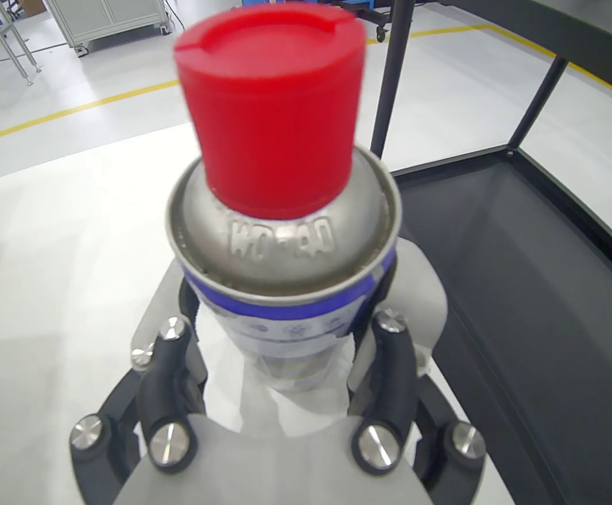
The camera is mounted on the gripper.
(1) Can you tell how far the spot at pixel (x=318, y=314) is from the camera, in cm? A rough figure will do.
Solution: 8 cm
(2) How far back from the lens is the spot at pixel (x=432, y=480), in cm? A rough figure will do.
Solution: 7 cm
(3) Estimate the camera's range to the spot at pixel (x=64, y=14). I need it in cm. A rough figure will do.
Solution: 190 cm
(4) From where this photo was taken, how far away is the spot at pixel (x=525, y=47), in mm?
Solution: 2016 mm
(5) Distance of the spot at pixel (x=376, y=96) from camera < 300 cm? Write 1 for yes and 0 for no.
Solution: 1
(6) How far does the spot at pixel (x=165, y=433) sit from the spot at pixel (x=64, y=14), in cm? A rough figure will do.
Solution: 331 cm
